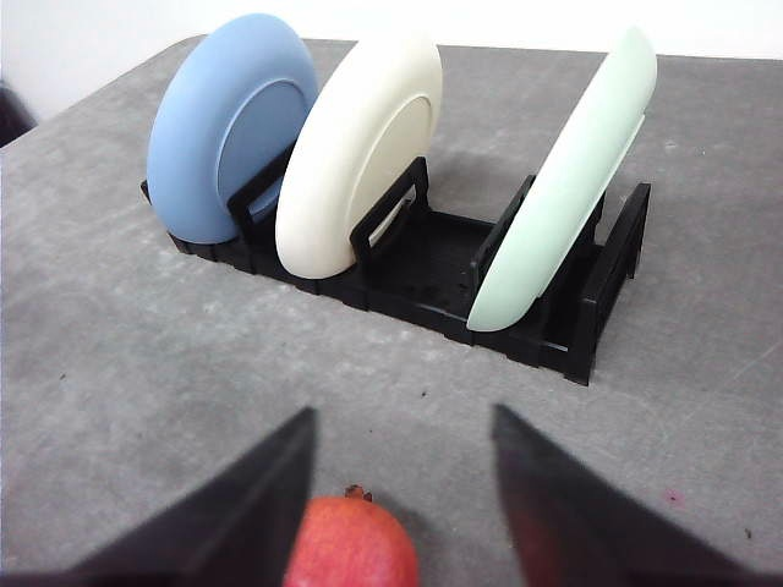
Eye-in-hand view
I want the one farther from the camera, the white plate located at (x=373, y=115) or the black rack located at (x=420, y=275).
I'd go with the black rack.

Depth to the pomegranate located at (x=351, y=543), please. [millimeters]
Estimated at 244 mm.

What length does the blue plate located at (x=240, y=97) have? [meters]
Roughly 0.182 m at its longest.

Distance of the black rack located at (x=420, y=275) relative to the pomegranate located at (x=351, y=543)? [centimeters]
Estimated: 24.5 cm.

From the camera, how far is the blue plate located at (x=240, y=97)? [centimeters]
I'd say 40.1 cm.

